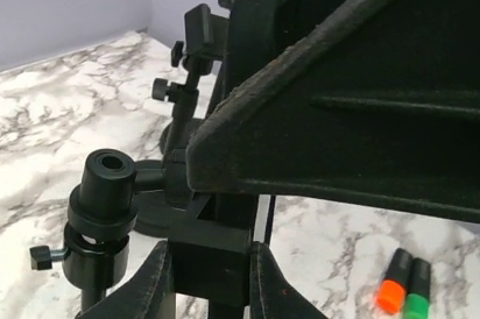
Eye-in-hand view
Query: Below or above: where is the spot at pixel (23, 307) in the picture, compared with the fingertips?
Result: In the picture, the spot at pixel (23, 307) is below the fingertips.
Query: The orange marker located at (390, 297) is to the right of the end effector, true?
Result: yes
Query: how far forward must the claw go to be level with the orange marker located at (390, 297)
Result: Around 0.158 metres to go.
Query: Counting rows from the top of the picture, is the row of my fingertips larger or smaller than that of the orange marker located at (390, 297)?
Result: The row number is smaller for the fingertips.
